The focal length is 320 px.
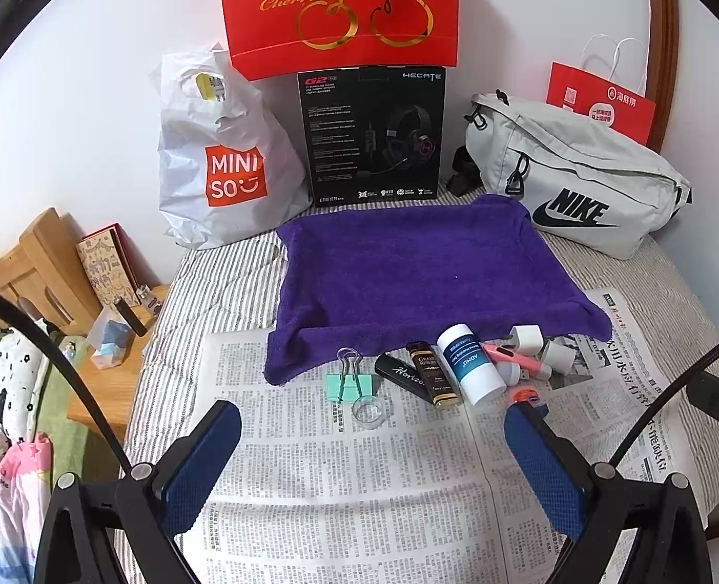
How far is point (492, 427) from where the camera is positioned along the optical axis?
249mm

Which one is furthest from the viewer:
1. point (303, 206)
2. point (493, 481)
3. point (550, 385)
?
point (303, 206)

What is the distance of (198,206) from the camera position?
40.8cm

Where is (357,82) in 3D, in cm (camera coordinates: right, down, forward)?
(-0.6, -29.6, 37.3)

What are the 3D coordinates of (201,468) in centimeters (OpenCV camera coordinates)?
(-4.7, 5.1, 7.3)

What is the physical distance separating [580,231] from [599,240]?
0.037 meters

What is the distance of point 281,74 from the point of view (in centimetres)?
34.9

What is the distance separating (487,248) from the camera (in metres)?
0.415

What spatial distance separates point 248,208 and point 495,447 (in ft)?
1.392

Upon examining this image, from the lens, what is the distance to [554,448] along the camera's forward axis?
7.0cm

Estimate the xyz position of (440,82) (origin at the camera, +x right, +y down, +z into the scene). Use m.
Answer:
(0.113, -0.308, 0.374)

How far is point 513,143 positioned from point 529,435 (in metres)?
0.437

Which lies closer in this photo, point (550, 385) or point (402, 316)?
point (550, 385)

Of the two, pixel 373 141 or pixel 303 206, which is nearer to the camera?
pixel 373 141

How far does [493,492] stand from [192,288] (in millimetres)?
445

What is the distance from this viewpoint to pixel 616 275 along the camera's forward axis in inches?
14.61

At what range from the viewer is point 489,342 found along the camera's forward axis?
315mm

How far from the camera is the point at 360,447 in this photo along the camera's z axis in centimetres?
24.9

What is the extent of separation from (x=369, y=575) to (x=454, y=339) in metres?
0.221

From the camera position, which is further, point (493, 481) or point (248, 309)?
point (248, 309)

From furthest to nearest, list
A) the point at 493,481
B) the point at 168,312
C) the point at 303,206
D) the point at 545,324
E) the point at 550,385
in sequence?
the point at 303,206 → the point at 168,312 → the point at 545,324 → the point at 550,385 → the point at 493,481

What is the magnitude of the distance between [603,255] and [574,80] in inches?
12.60

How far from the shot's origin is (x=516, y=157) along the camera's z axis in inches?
15.38
